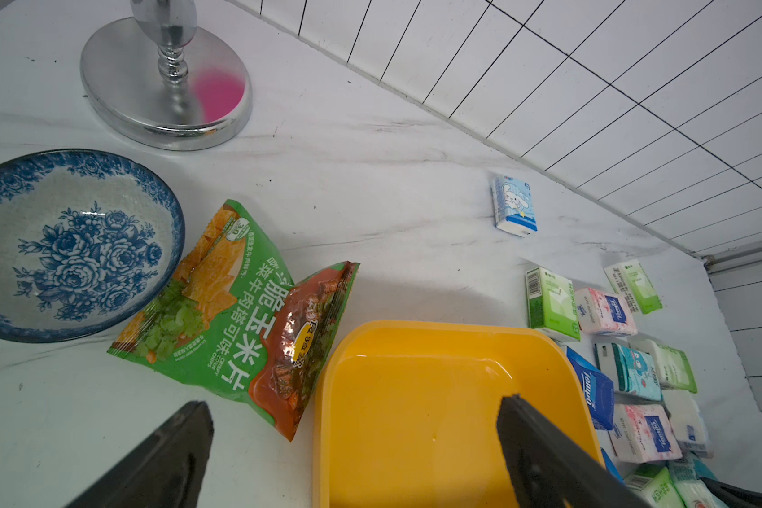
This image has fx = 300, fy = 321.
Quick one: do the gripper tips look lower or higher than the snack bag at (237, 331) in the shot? Lower
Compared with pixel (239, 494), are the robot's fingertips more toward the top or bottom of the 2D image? Top
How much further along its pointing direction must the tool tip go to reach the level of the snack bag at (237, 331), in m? Roughly 0.092 m
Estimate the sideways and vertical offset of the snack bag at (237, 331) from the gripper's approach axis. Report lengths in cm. Left by 7.3 cm; down by 5.4 cm
